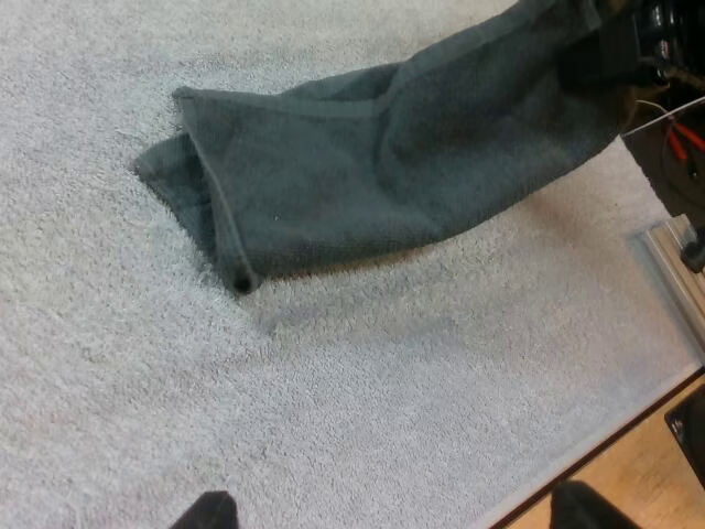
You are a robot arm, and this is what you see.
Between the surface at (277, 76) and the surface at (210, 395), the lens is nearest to the surface at (210, 395).
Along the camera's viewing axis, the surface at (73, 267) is 11.6 inches out.
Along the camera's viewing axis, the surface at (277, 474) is 12.0 inches out.
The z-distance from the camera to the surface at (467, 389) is 15.0 inches.
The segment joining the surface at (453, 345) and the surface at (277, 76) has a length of 7.5 inches.
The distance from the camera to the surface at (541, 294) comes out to 17.5 inches.
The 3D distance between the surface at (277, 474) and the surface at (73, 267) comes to 5.1 inches.
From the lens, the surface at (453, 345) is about 15.3 inches away.
